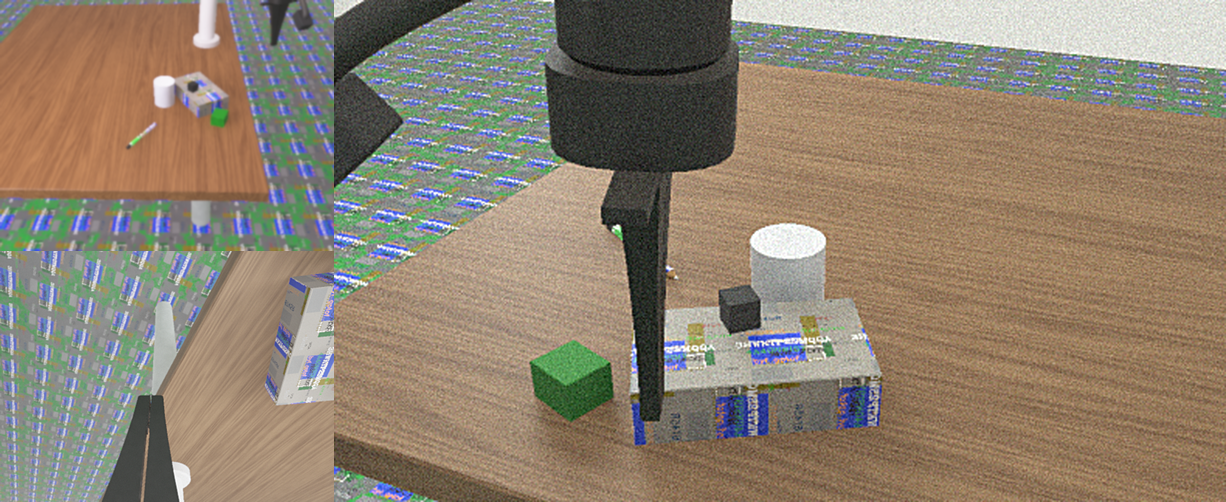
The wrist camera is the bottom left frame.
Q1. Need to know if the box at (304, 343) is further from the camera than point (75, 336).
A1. No.

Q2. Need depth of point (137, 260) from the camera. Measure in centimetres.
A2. 104.5

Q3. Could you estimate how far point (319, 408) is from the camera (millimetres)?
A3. 345

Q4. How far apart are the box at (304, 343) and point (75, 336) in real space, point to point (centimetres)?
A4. 129.1

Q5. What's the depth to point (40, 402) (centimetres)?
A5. 163.1

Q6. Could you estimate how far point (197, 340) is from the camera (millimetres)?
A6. 263

